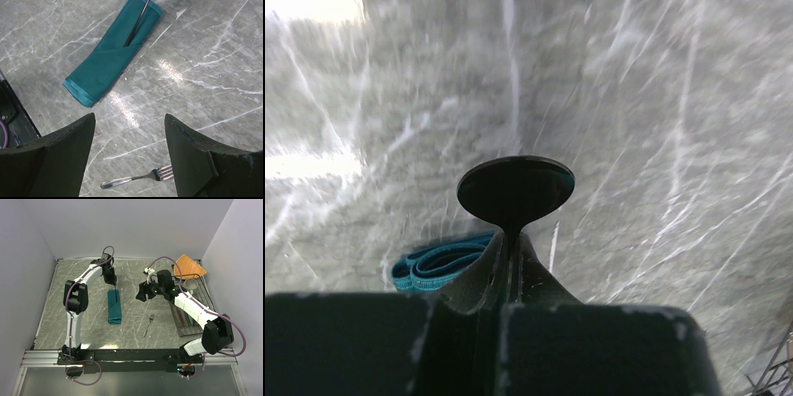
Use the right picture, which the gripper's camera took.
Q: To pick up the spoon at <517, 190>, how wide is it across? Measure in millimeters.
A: 37 millimeters
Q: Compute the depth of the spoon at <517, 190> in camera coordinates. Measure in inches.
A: 4.6 inches
